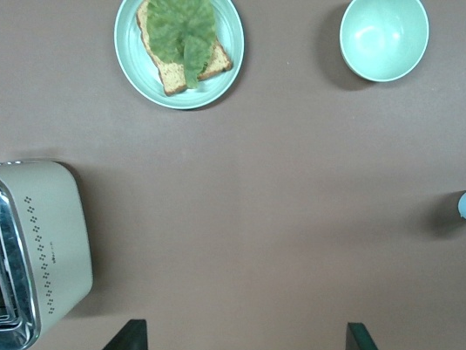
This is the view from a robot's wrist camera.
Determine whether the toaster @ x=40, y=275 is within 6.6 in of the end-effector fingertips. No
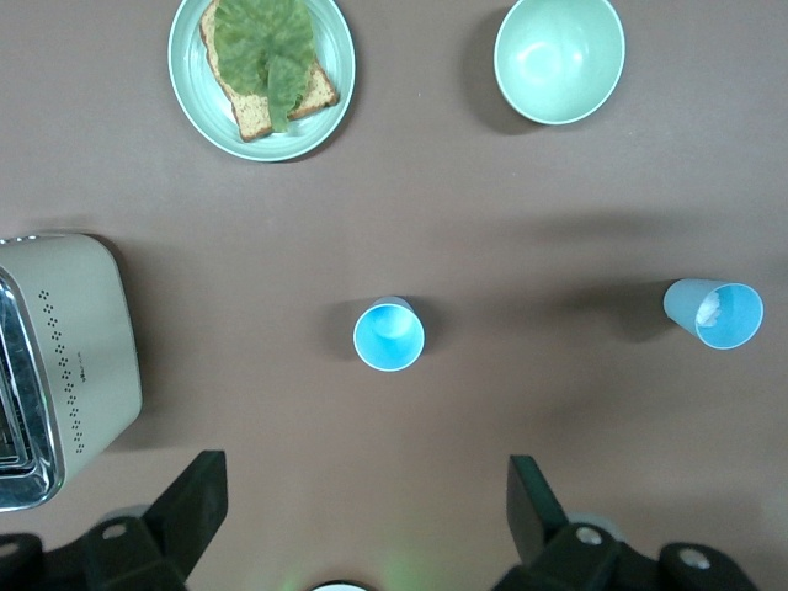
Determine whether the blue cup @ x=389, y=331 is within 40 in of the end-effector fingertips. Yes
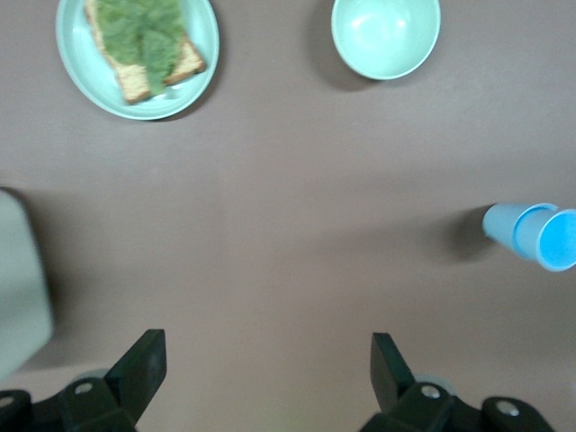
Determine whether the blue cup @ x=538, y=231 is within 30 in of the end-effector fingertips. Yes
